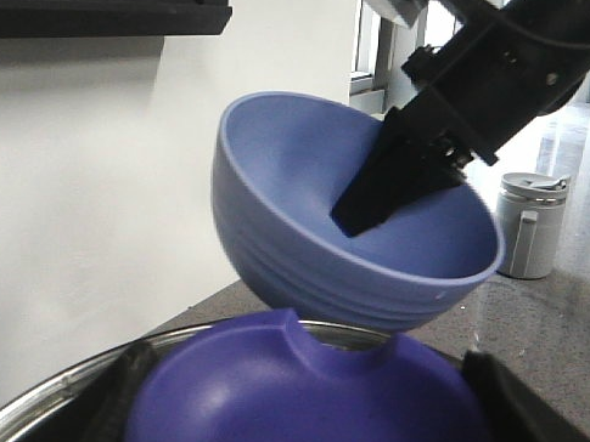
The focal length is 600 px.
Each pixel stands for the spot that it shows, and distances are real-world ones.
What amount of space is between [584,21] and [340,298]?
184 mm

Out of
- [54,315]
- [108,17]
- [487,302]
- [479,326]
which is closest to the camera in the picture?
[108,17]

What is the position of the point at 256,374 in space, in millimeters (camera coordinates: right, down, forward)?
(-6, 25, 98)

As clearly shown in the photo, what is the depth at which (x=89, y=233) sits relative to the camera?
1.665ft

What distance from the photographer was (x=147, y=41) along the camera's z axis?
508mm

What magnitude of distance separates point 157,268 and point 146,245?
0.031 meters

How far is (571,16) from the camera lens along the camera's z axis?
29.0 centimetres

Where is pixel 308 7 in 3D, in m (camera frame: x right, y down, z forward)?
(0.016, -0.249, 0.701)

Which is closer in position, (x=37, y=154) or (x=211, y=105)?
(x=37, y=154)

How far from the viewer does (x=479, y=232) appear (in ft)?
0.980

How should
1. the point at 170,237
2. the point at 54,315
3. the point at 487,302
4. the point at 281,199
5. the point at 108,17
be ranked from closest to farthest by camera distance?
1. the point at 281,199
2. the point at 108,17
3. the point at 54,315
4. the point at 170,237
5. the point at 487,302

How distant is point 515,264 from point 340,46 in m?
0.362

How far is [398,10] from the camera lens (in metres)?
0.338

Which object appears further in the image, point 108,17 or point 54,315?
point 54,315

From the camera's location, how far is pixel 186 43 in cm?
54.7

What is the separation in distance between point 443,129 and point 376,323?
0.367ft

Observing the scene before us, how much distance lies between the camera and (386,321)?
248mm

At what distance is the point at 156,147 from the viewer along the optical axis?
0.547m

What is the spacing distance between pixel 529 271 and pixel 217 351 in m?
0.733

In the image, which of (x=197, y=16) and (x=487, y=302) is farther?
(x=487, y=302)

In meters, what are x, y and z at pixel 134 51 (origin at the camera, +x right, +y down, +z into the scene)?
(-0.131, -0.139, 0.498)

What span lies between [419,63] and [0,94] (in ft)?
0.911

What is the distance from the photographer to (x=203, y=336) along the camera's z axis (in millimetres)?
98
